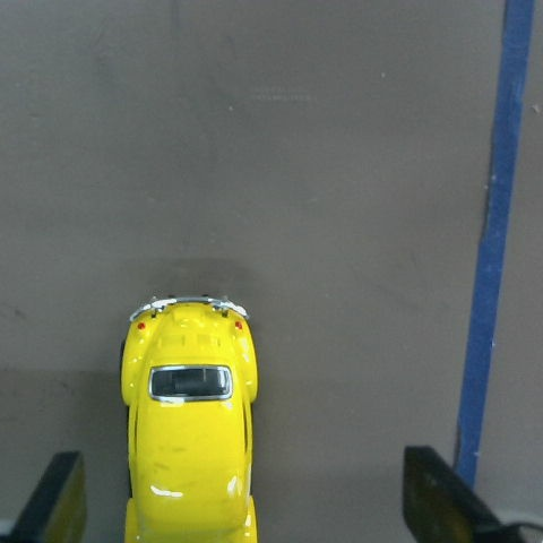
Follow the gripper's pointing line: does it get within 0.7 in of the car @ (188, 356)?
=> no
